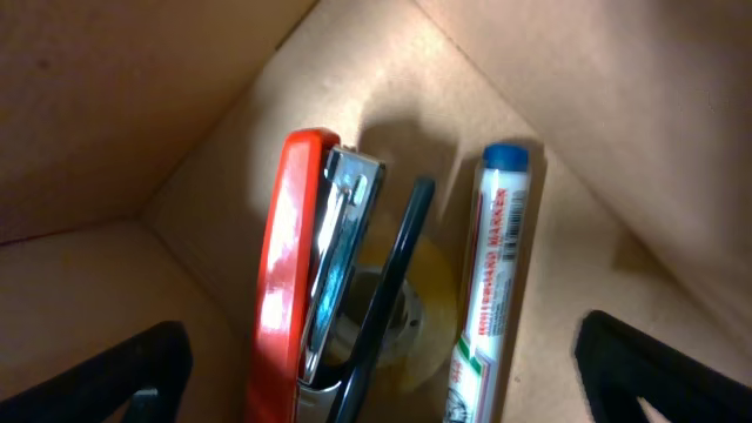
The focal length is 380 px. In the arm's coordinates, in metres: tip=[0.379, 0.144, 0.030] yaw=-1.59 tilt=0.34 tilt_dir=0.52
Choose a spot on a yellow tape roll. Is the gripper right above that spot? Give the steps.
Yellow tape roll: at (411, 364)
Going straight down, the gripper lands at: (374, 341)
Gap right in the picture ≈ 0.007 m
Gap up in the picture ≈ -0.021 m
Picture right, in the arm's axes = (cos(yaw), sin(yaw)) = (cos(-1.59), sin(-1.59)) = (-0.019, -1.000)
Picture up, in the arm's axes = (-sin(yaw), cos(yaw)) = (1.000, -0.019)
Move = gap right × picture right + gap up × picture up = 0.007 × (-0.019, -1.000) + (-0.021) × (1.000, -0.019) = (-0.021, -0.007) m
New position = tip + move = (0.379, 0.144) + (-0.021, -0.007) = (0.358, 0.137) m
Distance to move = √((-0.021)² + (-0.007)²) = 0.022 m
Lined up (within 0.02 m)? 0.022 ≥ 0.02, so no
